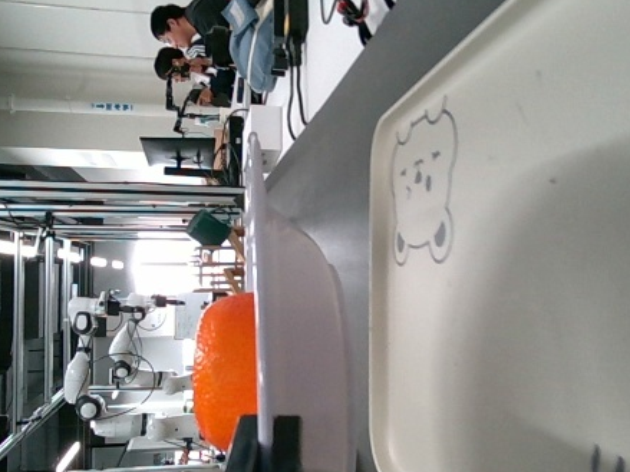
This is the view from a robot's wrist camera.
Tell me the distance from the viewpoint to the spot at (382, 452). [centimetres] 41.3 centimetres
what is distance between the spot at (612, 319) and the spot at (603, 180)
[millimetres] 50 millimetres
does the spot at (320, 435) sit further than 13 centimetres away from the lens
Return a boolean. true
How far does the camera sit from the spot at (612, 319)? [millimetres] 195 millimetres
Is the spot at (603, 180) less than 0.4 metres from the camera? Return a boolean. true
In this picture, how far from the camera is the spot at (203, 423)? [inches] 8.2 inches
